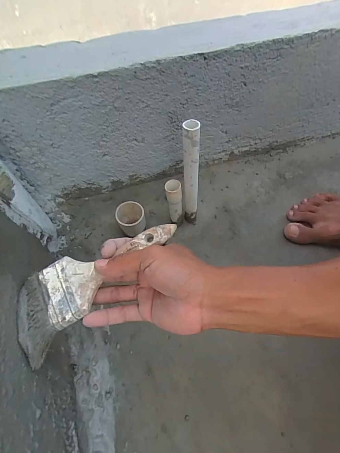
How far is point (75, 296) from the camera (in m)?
0.293
